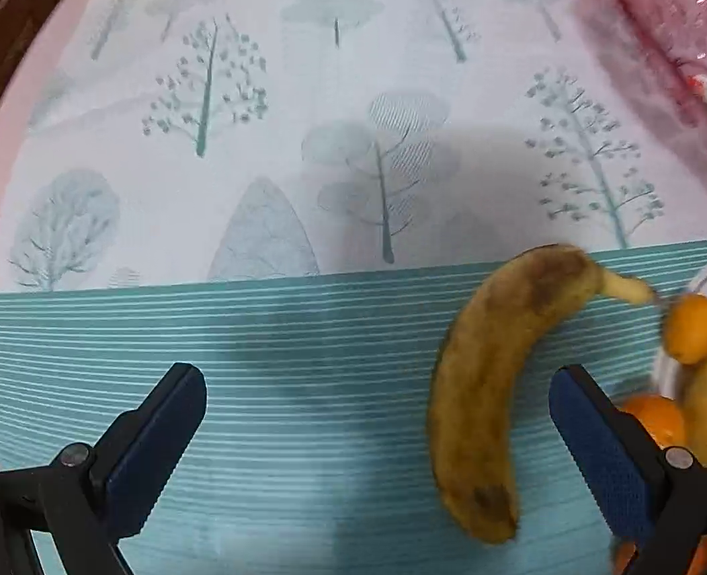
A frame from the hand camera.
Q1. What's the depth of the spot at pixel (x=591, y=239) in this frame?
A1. 18.8 centimeters

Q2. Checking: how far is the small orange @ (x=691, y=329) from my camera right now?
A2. 14.8 centimeters

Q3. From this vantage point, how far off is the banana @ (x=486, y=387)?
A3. 14.5 centimeters

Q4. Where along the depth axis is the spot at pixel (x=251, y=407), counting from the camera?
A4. 17.7 centimeters

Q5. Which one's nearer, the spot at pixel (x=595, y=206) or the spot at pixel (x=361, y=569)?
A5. The spot at pixel (x=361, y=569)

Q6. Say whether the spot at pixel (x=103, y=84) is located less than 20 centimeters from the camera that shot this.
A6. No

